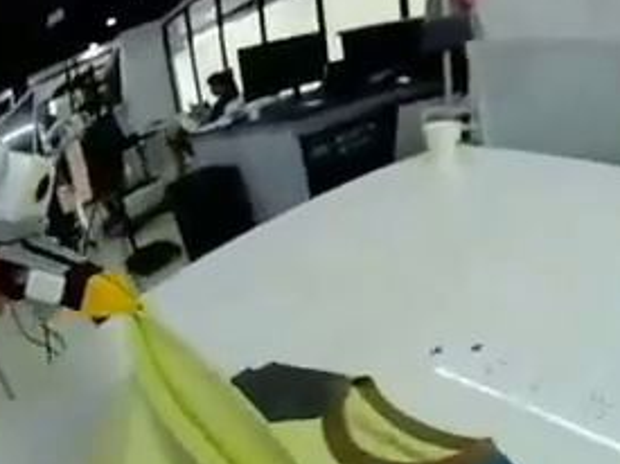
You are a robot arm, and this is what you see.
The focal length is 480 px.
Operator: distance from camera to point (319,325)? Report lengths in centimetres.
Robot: 47.0 centimetres.
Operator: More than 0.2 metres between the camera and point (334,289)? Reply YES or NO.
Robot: YES.
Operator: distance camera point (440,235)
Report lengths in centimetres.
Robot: 59.1 centimetres.
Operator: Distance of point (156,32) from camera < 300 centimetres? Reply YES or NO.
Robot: NO.
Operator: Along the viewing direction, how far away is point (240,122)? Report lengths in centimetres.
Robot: 257.3 centimetres.
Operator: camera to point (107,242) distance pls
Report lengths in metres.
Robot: 4.458 metres.
